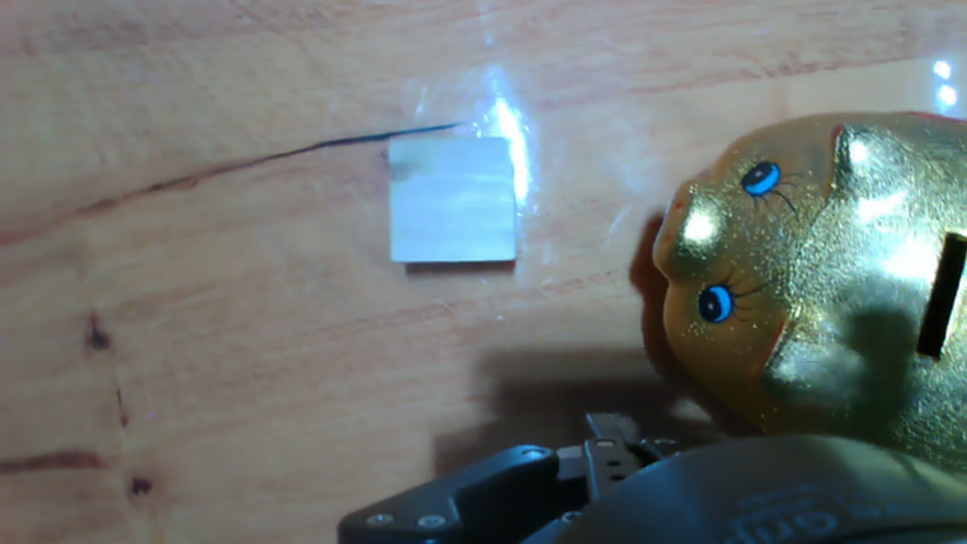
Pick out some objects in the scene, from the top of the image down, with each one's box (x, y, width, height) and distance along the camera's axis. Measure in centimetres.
- gold piggy bank: [654, 113, 313, 358]; 21.1 cm
- white square block: [388, 138, 129, 125]; 26.9 cm

